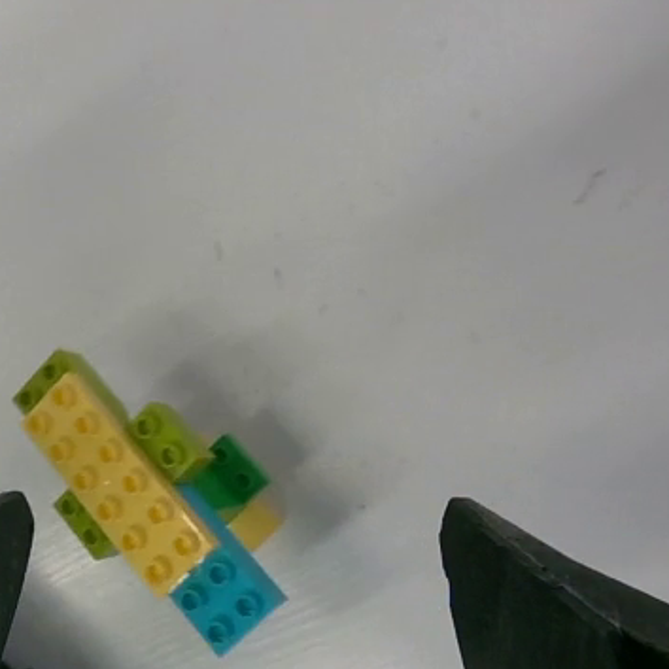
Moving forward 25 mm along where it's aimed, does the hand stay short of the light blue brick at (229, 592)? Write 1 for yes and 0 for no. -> 1
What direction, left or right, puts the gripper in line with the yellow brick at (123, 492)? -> left
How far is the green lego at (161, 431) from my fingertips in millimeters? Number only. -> 161
